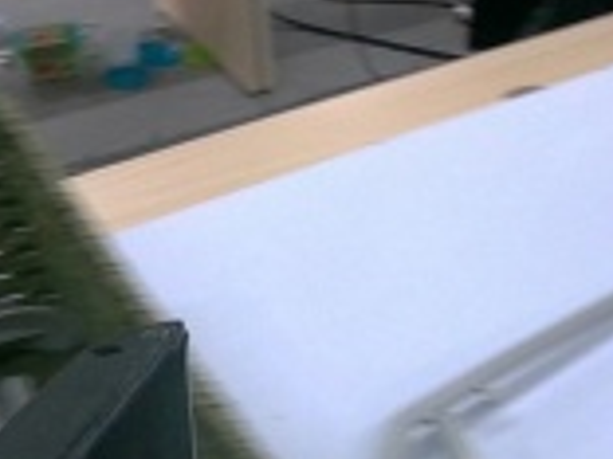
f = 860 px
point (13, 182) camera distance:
0.360m
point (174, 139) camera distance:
1.848m
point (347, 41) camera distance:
2.120m
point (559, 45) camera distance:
0.680m
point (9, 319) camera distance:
0.367m
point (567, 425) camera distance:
0.350m
